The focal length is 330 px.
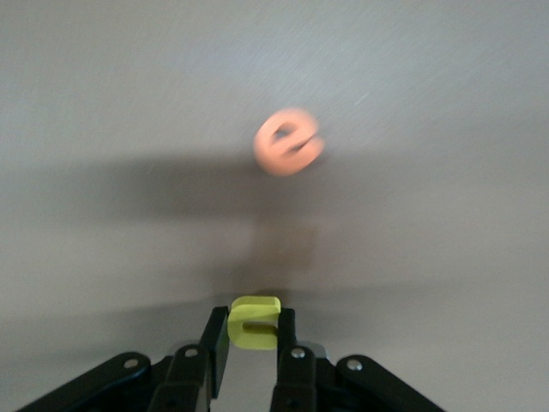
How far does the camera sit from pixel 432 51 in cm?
14.2

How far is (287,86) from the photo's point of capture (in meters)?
0.145

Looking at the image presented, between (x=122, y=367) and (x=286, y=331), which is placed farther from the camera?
(x=286, y=331)

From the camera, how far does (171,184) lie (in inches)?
6.05

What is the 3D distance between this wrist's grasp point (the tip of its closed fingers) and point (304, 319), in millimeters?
25

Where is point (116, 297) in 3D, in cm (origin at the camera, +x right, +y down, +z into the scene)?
(-8.1, 4.5, 16.6)

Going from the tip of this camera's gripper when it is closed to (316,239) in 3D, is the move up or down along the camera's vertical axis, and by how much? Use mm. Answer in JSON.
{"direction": "up", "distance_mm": 45}

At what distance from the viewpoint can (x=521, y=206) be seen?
0.157 m

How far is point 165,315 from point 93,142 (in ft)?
0.297

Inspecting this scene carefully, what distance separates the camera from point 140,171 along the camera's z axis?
0.152m

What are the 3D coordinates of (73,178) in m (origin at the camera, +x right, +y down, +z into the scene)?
(-0.094, -0.014, 0.153)

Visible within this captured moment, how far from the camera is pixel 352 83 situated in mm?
145

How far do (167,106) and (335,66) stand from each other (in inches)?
2.98

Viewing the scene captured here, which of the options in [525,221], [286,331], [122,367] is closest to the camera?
[122,367]

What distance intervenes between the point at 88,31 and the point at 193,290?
0.125 meters

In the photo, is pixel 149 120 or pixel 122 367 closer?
pixel 122 367

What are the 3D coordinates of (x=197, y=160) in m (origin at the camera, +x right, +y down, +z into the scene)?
(-0.036, -0.022, 0.151)

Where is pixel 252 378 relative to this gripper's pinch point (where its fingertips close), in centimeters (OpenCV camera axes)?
(-0.2, 3.1, 1.2)

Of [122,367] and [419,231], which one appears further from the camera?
[419,231]

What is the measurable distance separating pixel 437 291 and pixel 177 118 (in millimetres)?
150

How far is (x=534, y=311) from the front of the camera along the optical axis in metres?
0.169

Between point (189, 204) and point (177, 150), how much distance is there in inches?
1.00

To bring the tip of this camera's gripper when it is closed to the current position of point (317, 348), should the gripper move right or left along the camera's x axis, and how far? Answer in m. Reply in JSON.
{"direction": "right", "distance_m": 0.032}

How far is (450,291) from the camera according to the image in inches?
6.54

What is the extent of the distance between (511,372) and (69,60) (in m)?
0.265

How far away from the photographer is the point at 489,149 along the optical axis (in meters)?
0.151

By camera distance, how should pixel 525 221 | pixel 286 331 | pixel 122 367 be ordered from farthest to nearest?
pixel 525 221 → pixel 286 331 → pixel 122 367
